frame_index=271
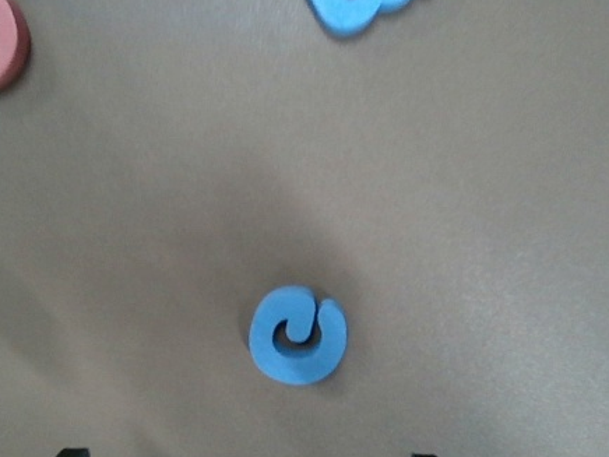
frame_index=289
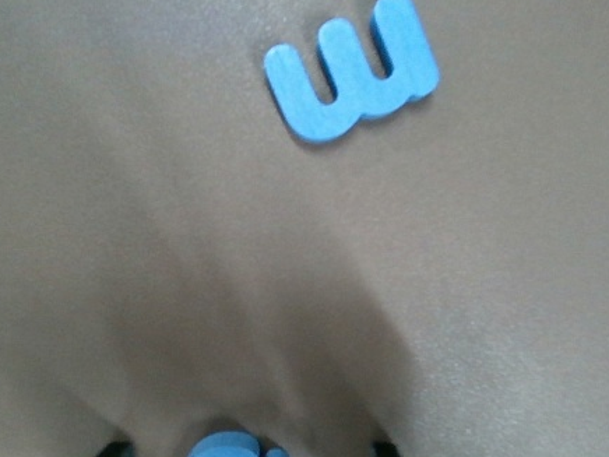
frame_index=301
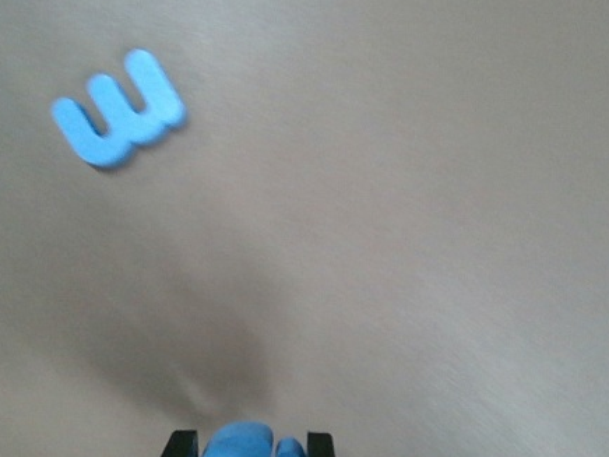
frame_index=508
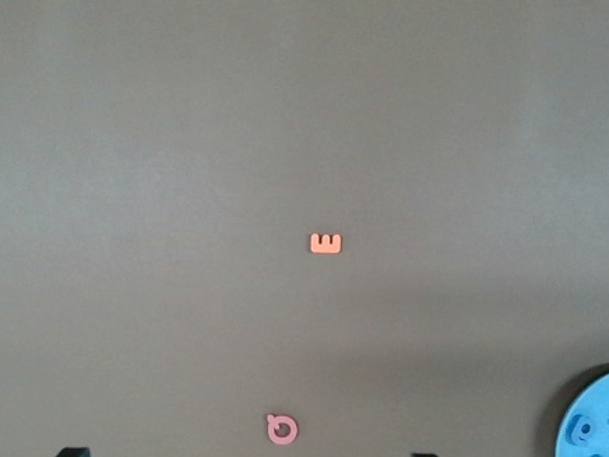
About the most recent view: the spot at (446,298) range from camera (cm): 60.4
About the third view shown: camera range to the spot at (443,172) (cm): 18.6
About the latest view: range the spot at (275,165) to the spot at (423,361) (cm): 27.2
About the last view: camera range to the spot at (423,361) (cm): 60.1
